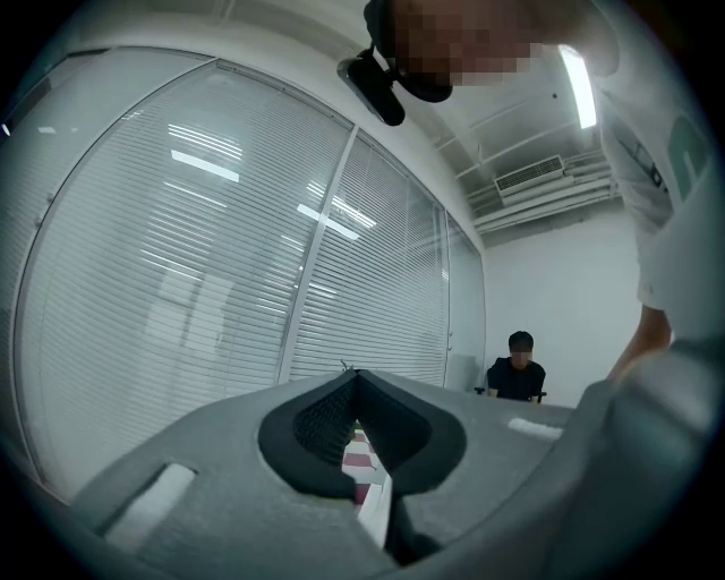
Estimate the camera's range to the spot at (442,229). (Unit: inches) 54.3
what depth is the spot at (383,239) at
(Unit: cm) 88.6
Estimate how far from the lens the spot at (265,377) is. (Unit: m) 0.473
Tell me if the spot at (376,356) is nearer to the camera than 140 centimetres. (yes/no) yes
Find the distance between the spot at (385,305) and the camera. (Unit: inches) 32.4
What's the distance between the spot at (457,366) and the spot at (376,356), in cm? 90.9
